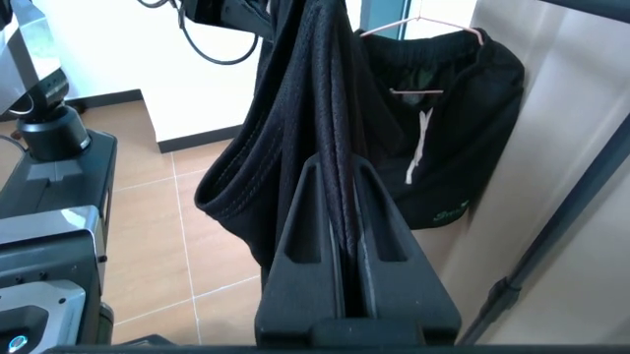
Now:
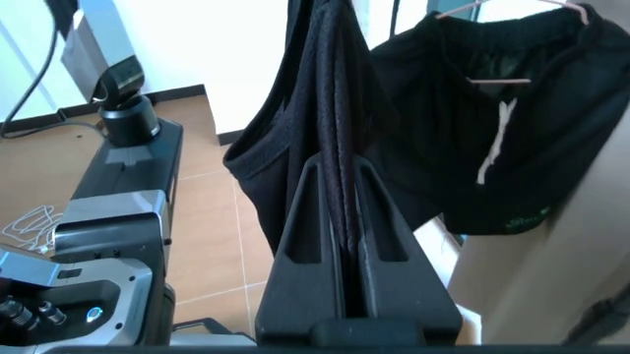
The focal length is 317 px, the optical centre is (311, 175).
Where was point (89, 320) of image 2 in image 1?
[11, 350]
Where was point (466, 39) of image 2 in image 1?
[387, 55]
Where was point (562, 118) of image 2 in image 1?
[471, 124]
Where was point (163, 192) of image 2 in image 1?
[96, 207]
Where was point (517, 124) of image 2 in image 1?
[435, 130]
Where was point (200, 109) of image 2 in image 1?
[137, 116]
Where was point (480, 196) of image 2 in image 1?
[409, 194]
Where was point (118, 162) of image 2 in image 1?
[42, 178]
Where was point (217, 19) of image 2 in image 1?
[151, 22]
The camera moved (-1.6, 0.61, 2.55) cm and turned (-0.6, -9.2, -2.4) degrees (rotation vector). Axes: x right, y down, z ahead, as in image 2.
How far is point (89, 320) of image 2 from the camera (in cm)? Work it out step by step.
In image 1: (11, 350)
Lens distortion: small
With the camera's turn undone = (11, 350) rotated by (0.6, 9.2, 2.4) degrees = (91, 315)
Disparity in y = 315 - 320 = -5 px, too small to triangulate
Depth ~ 37.1 cm
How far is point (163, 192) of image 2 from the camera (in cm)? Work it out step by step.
In image 1: (96, 207)
Lens distortion: small
With the camera's turn undone = (96, 207) rotated by (0.6, 9.2, 2.4) degrees = (163, 194)
Disparity in y = 194 - 192 = 2 px, too small to triangulate
Depth ~ 50.6 cm
